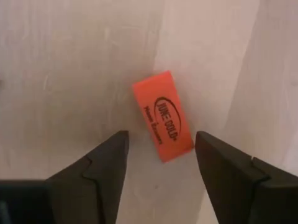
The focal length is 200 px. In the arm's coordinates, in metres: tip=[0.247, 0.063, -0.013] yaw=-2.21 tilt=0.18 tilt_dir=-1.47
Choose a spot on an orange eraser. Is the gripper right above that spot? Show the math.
Orange eraser: at (161, 116)
Going straight down, the gripper lands at: (160, 145)
Gap right in the picture ≈ -0.002 m
Gap up in the picture ≈ 0.017 m
Picture right, in the arm's axes = (cos(yaw), sin(yaw)) = (cos(-2.21), sin(-2.21)) = (-0.597, -0.803)
Picture up, in the arm's axes = (-sin(yaw), cos(yaw)) = (0.803, -0.597)
Move = gap right × picture right + gap up × picture up = -0.002 × (-0.597, -0.803) + 0.017 × (0.803, -0.597) = (0.015, -0.009) m
Goal = tip + move = (0.247, 0.063) + (0.015, -0.009) = (0.262, 0.054) m
Length of the move = √(0.015² + (-0.009)²) = 0.017 m
Lined up (within 0.02 m)? 0.017 < 0.02, so yes
